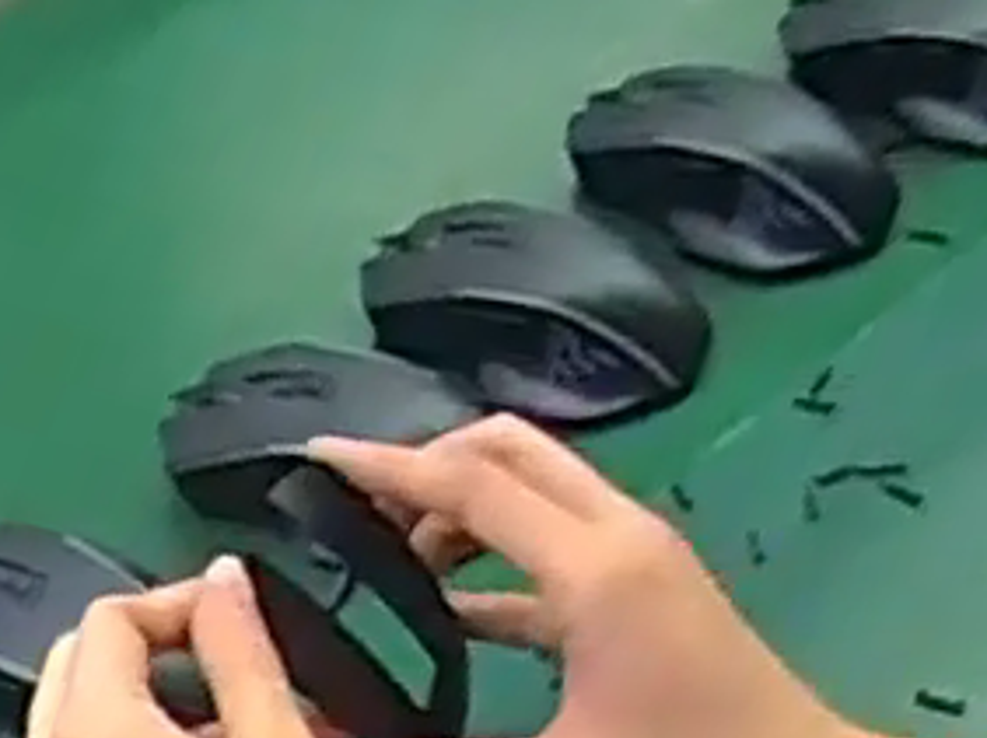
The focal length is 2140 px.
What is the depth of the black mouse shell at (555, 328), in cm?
71.7
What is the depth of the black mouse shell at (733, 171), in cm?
75.4
